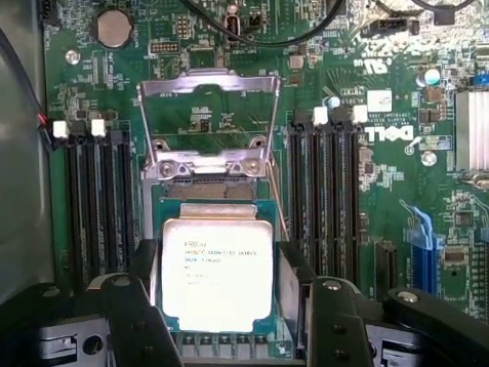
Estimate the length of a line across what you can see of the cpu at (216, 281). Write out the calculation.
Actual size ≈ 4.5 cm
Opposite edges: (216, 332), (217, 200)
Apparent size = √((217 − 216)² + (332 − 200)²) = 132 px
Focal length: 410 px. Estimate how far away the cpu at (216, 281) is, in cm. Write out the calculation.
Distance from the camera = focal length × actual size ÷ apparent size = 410 × 4.5 ÷ 132 = 14.0 cm
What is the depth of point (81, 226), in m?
0.23
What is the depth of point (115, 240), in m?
0.23
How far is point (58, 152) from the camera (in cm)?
22.7
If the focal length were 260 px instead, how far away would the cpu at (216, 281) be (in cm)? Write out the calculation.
Distance from the camera = focal length × actual size ÷ apparent size = 260 × 4.5 ÷ 132 = 8.9 cm
